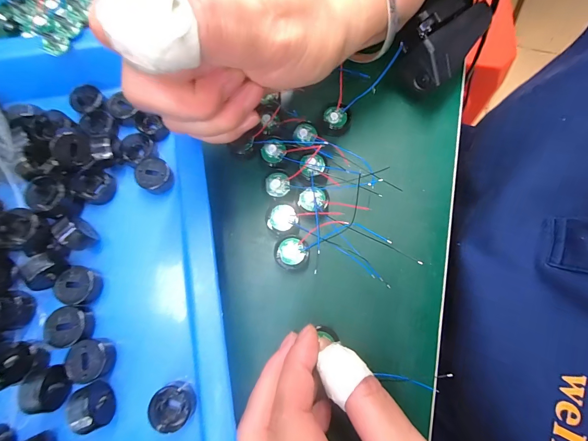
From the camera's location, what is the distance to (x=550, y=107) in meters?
0.159

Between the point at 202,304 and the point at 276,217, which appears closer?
the point at 202,304

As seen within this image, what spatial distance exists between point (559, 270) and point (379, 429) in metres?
0.124

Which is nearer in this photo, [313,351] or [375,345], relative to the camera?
[313,351]

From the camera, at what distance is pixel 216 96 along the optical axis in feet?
0.418

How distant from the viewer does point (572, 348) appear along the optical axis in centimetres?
14.1

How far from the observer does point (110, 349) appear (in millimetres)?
166

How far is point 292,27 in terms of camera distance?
0.117 meters

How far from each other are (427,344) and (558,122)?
0.137 meters

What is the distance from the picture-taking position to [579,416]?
130 millimetres

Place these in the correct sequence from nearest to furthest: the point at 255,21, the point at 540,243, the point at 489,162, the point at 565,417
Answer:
1. the point at 255,21
2. the point at 565,417
3. the point at 540,243
4. the point at 489,162

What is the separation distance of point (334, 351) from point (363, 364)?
0.048ft

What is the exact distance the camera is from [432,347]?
168 millimetres

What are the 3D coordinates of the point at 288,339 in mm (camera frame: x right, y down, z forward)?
(-3, 64, 161)

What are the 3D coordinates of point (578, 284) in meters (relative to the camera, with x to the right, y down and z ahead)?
(0.140, 0.031, 0.147)

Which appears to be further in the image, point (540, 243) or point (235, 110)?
point (540, 243)

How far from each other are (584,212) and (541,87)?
2.88 inches

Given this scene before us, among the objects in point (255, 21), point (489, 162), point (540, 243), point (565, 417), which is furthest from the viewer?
point (489, 162)

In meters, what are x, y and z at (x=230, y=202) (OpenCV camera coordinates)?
(-0.042, -0.012, 0.196)

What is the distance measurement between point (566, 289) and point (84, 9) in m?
0.321

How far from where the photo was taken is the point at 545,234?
16.5 centimetres

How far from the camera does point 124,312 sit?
17.5 centimetres

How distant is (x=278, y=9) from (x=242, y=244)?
0.123 m
